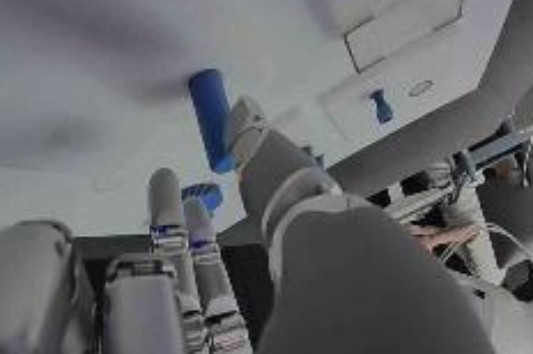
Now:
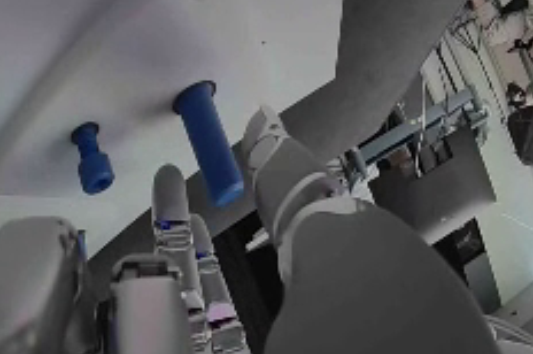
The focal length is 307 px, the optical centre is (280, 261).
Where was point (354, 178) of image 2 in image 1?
[462, 181]
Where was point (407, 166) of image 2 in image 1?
[514, 175]
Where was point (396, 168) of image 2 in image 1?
[502, 177]
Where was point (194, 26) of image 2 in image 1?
[435, 55]
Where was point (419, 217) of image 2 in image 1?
[520, 227]
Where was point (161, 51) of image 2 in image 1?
[419, 63]
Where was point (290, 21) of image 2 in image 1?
[466, 55]
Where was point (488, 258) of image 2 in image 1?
out of view
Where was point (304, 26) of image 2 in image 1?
[471, 57]
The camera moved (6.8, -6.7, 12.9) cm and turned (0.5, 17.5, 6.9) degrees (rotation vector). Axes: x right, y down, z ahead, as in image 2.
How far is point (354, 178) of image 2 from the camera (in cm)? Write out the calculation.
Same point in image 1: (462, 181)
Lens distortion: too large to triangulate
Depth by eye ≈ 122.9 cm
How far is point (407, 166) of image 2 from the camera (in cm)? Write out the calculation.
Same point in image 1: (514, 175)
Lens distortion: too large to triangulate
Depth by eye ≈ 130.2 cm
